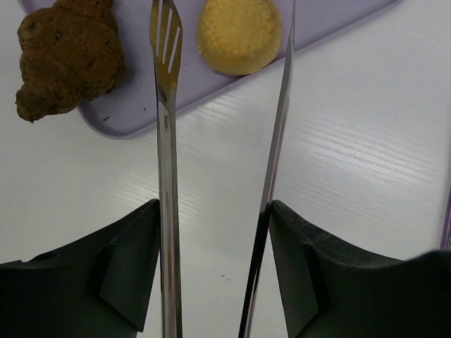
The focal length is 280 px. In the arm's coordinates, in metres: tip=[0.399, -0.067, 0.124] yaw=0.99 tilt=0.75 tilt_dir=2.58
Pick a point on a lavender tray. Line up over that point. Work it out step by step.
Lavender tray: pixel (134, 105)
Where the gripper would land: (223, 174)
Offset right in the picture ≈ -0.079 m
Offset up in the picture ≈ 0.063 m
Picture right, in the arm's axes = (cos(yaw), sin(yaw)) = (cos(0.99), sin(0.99)) = (0.549, 0.836)
Picture up, in the arm's axes = (-sin(yaw), cos(yaw)) = (-0.836, 0.549)
Move = offset right × picture right + offset up × picture up = -0.079 × (0.549, 0.836) + 0.063 × (-0.836, 0.549) = (-0.096, -0.031) m
New position = tip + move = (0.399, -0.067) + (-0.096, -0.031) = (0.303, -0.098) m
Length of the move = √((-0.096)² + (-0.031)²) = 0.101 m
Lined up already (within 0.02 m)? 0.101 ≥ 0.02, so no
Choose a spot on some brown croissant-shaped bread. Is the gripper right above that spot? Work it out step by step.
Brown croissant-shaped bread: pixel (67, 60)
Where the gripper would land: (223, 174)
Offset right in the picture ≈ -0.104 m
Offset up in the picture ≈ 0.090 m
Picture right, in the arm's axes = (cos(yaw), sin(yaw)) = (cos(0.99), sin(0.99)) = (0.549, 0.836)
Picture up, in the arm's axes = (-sin(yaw), cos(yaw)) = (-0.836, 0.549)
Move = offset right × picture right + offset up × picture up = -0.104 × (0.549, 0.836) + 0.090 × (-0.836, 0.549) = (-0.132, -0.038) m
New position = tip + move = (0.399, -0.067) + (-0.132, -0.038) = (0.267, -0.105) m
Length of the move = √((-0.132)² + (-0.038)²) = 0.137 m
Lined up (within 0.02 m)? 0.137 ≥ 0.02, so no
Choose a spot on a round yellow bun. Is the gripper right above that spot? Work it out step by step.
Round yellow bun: pixel (239, 34)
Where the gripper would land: (223, 174)
Offset right in the picture ≈ 0.015 m
Offset up in the picture ≈ 0.109 m
Picture right, in the arm's axes = (cos(yaw), sin(yaw)) = (cos(0.99), sin(0.99)) = (0.549, 0.836)
Picture up, in the arm's axes = (-sin(yaw), cos(yaw)) = (-0.836, 0.549)
Move = offset right × picture right + offset up × picture up = 0.015 × (0.549, 0.836) + 0.109 × (-0.836, 0.549) = (-0.083, 0.072) m
New position = tip + move = (0.399, -0.067) + (-0.083, 0.072) = (0.316, 0.005) m
Length of the move = √((-0.083)² + 0.072²) = 0.110 m
Lined up (within 0.02 m)? 0.110 ≥ 0.02, so no
